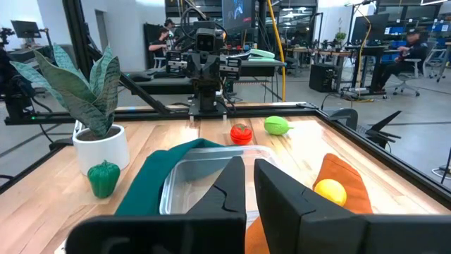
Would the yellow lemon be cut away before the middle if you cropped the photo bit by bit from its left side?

no

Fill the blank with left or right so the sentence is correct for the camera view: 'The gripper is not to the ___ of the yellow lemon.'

right

